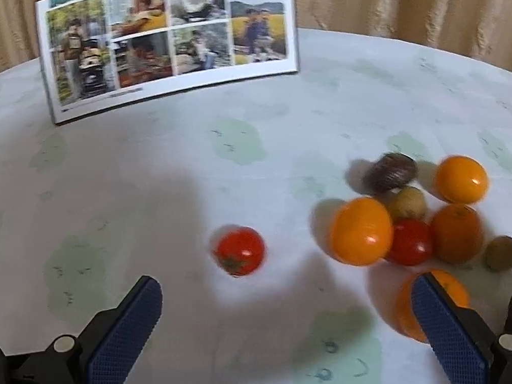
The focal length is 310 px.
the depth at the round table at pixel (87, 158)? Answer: Approximately 230 millimetres
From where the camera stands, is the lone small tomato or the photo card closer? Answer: The lone small tomato
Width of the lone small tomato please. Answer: Approximately 28 millimetres
